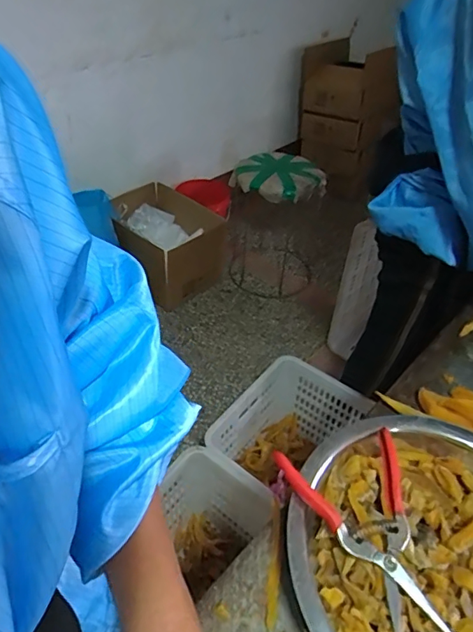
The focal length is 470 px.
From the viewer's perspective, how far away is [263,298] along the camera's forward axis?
6.354 feet

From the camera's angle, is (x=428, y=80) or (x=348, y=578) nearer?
(x=348, y=578)

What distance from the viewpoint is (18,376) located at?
185 mm

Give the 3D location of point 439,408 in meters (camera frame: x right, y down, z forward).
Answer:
(0.250, 0.111, 0.611)

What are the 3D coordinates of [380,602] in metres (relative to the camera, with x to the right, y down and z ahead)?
(0.120, 0.238, 0.427)

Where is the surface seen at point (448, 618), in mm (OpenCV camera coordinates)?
(175, 248, 427)

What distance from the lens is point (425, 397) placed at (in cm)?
62.6

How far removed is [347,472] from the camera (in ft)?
1.690

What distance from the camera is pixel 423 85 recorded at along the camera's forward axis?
0.660m

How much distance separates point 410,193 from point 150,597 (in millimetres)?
715

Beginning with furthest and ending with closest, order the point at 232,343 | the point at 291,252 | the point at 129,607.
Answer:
the point at 291,252, the point at 232,343, the point at 129,607

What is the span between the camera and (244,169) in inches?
68.87

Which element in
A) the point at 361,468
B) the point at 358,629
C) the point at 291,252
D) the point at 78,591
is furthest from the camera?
the point at 291,252

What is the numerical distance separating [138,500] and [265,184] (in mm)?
1471

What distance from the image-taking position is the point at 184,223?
1.974 meters

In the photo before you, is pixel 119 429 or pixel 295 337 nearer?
pixel 119 429

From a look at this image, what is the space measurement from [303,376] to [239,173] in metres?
0.823

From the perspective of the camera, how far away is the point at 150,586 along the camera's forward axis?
27.6 cm

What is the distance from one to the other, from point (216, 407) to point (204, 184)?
110.5 centimetres

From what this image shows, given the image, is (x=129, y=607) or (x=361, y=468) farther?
(x=361, y=468)

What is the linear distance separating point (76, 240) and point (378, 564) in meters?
0.388

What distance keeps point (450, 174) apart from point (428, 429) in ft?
1.183

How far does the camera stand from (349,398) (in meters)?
1.232
